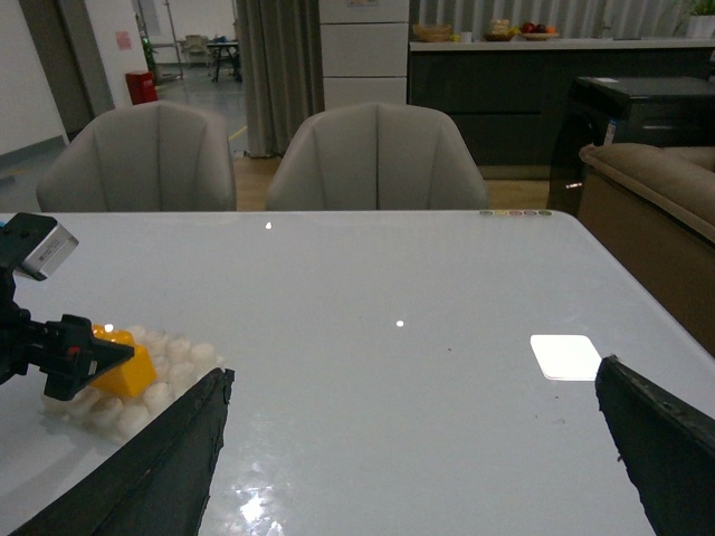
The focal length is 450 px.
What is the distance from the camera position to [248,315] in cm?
58.1

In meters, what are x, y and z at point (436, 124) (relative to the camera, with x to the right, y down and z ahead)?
(0.175, -0.334, 0.996)

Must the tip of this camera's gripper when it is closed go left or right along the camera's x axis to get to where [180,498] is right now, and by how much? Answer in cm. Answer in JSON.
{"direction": "left", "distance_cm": 3.9}

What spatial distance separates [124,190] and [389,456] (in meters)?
0.926

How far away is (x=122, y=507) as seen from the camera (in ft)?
0.208

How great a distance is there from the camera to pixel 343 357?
0.504 meters

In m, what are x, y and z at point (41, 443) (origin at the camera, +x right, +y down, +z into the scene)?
(-0.285, 0.154, 0.398)

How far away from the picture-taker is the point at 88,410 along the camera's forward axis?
395 mm

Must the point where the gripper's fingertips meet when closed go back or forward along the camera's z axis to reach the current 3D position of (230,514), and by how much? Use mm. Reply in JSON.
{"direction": "forward", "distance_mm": 241}

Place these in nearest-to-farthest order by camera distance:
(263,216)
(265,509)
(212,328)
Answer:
(265,509) → (212,328) → (263,216)

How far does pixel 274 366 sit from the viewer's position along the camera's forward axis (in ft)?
1.607

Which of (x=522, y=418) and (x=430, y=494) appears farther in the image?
(x=522, y=418)

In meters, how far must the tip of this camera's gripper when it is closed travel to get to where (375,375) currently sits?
0.387

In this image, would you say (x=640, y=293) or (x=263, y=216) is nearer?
(x=640, y=293)

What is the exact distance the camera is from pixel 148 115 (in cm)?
101.6

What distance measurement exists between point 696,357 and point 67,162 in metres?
1.215

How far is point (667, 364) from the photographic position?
0.487 metres

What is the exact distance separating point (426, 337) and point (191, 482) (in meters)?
0.469

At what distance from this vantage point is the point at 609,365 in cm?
9.4

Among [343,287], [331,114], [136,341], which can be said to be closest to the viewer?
[136,341]

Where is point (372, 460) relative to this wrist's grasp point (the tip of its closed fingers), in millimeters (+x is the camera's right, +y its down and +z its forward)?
(5, 140, 284)

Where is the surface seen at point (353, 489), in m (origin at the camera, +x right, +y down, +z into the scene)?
(-0.004, 0.176, 0.360)

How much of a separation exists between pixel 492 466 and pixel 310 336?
253 millimetres

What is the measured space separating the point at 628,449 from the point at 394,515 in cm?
29.6

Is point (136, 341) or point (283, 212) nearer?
point (136, 341)

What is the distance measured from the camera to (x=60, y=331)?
332 mm

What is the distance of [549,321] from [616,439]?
0.504 metres
